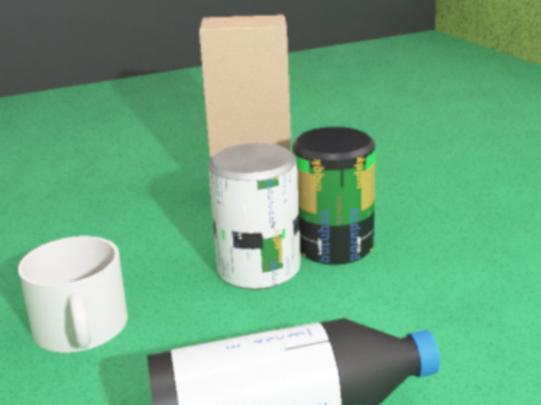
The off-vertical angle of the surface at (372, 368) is 30°.
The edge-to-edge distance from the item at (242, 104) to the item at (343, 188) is 68 mm.
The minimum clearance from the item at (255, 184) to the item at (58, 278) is 84 mm.
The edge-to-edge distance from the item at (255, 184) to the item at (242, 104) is 94 mm.
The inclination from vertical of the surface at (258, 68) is 0°.
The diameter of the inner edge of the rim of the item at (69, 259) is 69 mm.
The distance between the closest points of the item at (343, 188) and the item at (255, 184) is 5 mm.
